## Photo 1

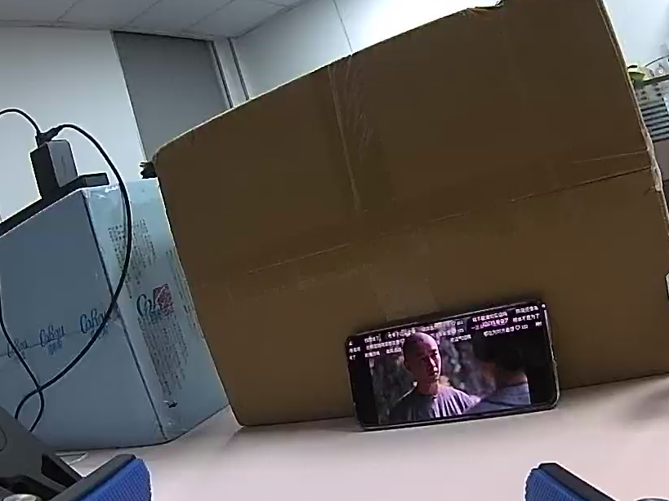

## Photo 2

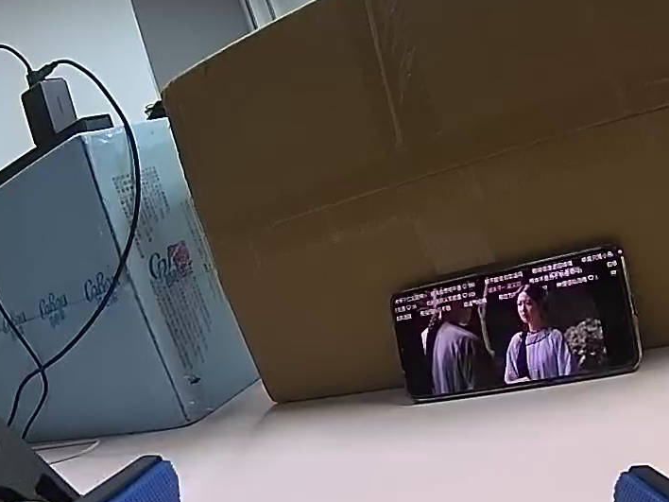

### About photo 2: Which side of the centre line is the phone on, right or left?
right

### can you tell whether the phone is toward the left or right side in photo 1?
right

